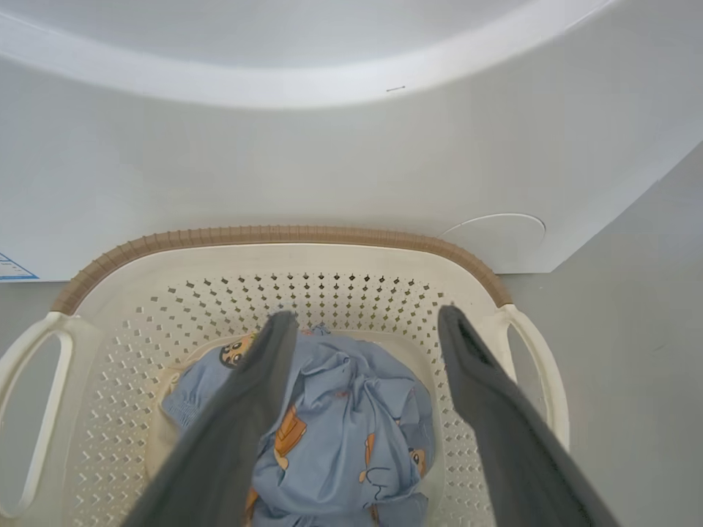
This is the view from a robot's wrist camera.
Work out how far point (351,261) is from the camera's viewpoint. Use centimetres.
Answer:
~27.8 centimetres
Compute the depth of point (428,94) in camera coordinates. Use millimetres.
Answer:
~180 millimetres
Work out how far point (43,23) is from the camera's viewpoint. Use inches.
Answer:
~5.9 inches
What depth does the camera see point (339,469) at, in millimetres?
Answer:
~225 millimetres
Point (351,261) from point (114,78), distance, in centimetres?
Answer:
~17.6 centimetres
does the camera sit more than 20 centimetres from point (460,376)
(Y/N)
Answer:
N
